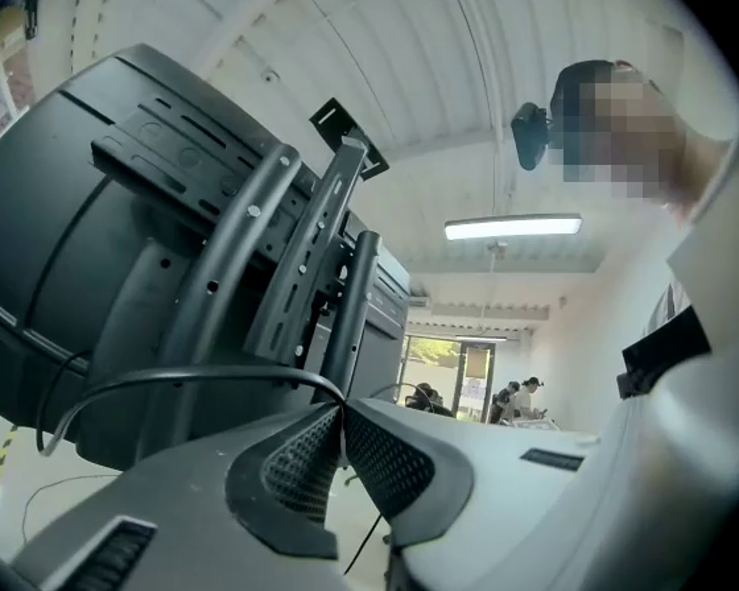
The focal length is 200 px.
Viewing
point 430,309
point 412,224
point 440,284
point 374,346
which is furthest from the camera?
point 430,309

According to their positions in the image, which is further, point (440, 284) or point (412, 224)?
point (440, 284)

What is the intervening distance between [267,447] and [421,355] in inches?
254.51

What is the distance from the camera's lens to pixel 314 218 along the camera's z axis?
1.037 feet

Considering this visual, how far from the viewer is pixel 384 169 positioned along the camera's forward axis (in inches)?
22.38

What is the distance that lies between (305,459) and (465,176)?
6.931 ft

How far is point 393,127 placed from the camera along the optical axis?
132.6 centimetres

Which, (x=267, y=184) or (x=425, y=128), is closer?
(x=267, y=184)

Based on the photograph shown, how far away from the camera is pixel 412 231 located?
2.500 metres

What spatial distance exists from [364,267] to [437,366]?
6.173 meters

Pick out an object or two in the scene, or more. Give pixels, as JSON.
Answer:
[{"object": "screen", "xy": [45, 294]}, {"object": "cable", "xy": [189, 376]}]

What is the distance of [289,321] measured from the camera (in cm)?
26.8

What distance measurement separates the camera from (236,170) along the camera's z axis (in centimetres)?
21.3

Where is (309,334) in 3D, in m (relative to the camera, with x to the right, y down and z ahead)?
(-0.111, 0.073, 0.355)

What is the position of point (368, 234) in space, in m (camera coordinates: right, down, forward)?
(0.000, -0.120, 0.381)

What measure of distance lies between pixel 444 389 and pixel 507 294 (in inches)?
135.10

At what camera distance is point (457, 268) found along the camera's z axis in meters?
2.818

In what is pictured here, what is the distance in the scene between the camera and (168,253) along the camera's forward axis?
18.1 centimetres
